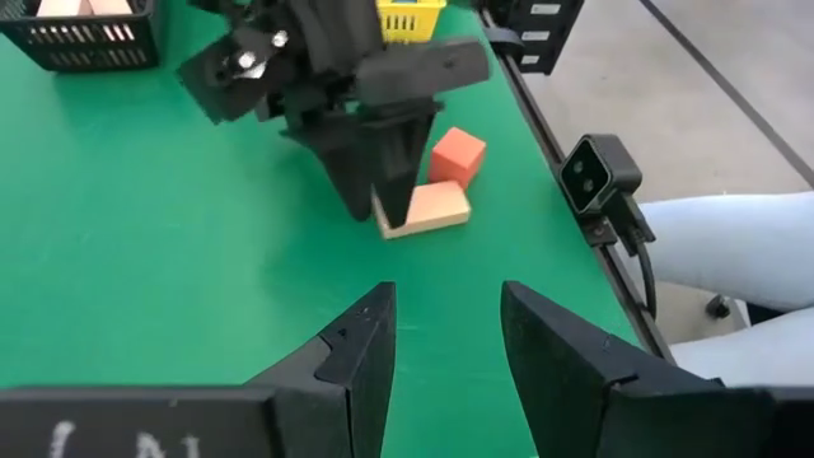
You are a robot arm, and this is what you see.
**Question:** Relative to the gripper, is the cube near 457,155 positioned on the left or the right in this image?
**Answer:** Right.

**Question:** Is the tan bar misaligned with the gripper by more than 1.5 inches, going by the line the gripper points along? Yes or no?
**Answer:** No.

**Question:** Would 10 inches of travel straight ahead put the fingertips further forward than the tan bar? Yes or no?
**Answer:** Yes.

